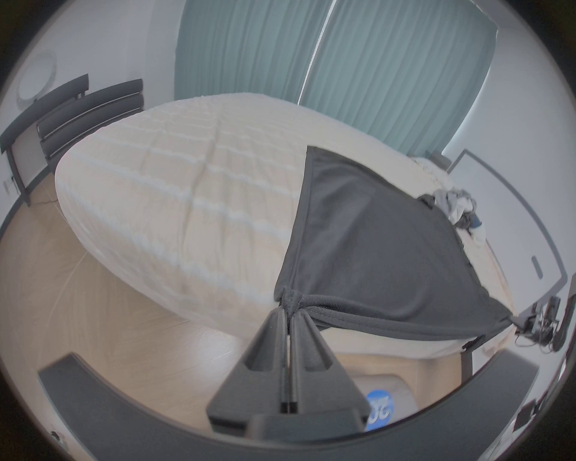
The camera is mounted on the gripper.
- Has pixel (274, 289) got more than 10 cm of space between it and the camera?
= yes
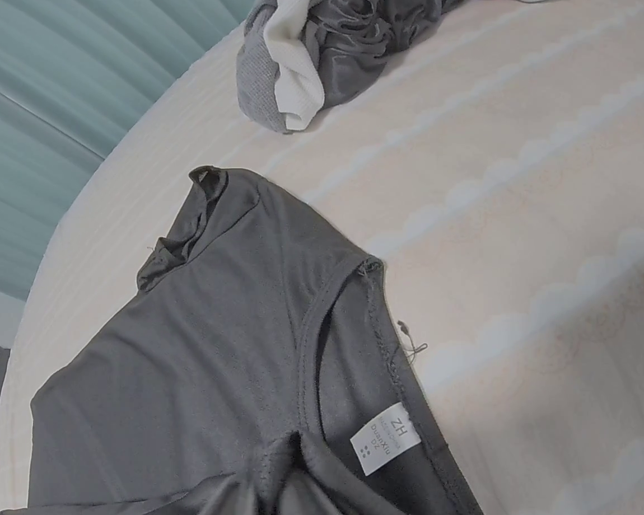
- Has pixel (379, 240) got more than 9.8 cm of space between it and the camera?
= yes
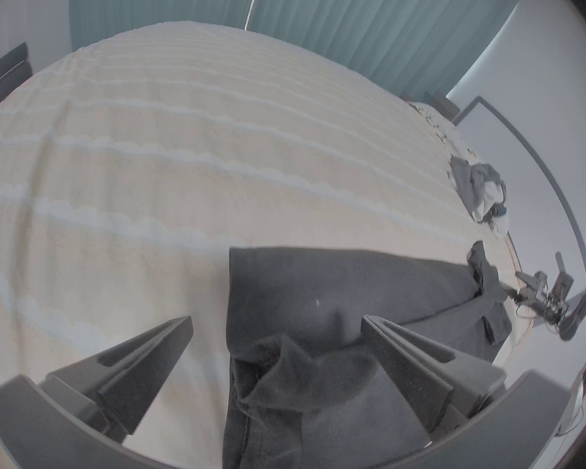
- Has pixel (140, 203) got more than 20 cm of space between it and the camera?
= no
